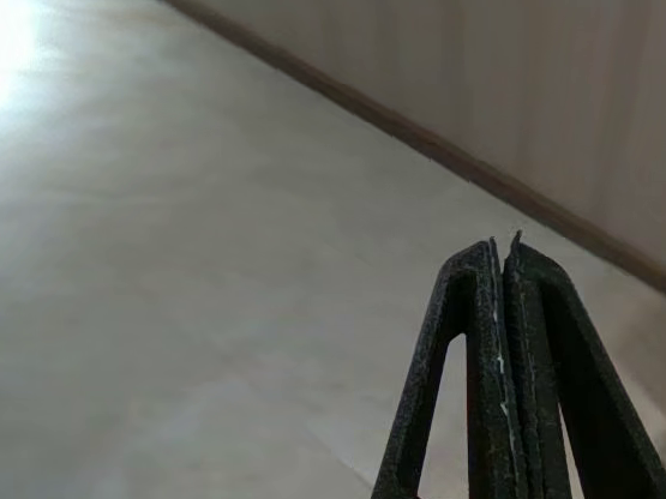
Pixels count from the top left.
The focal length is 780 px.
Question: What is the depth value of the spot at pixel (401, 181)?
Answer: 118 cm

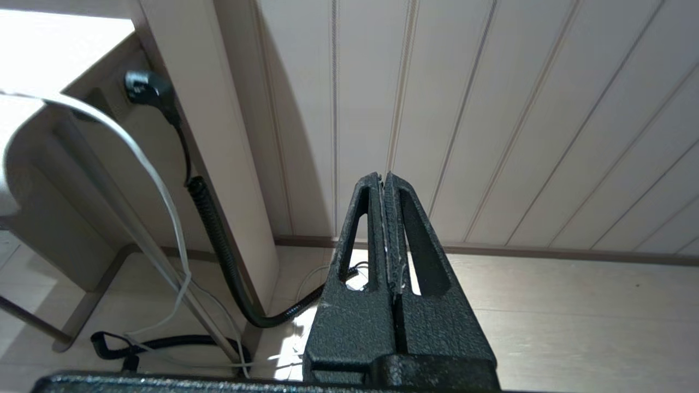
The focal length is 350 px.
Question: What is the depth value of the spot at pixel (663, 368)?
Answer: 79 cm

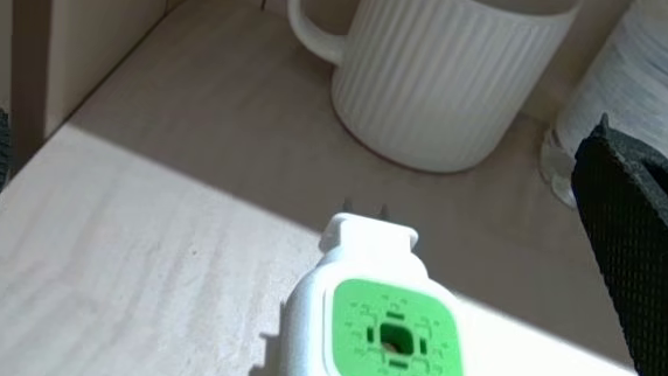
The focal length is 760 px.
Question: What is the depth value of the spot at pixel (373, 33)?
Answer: 34 cm

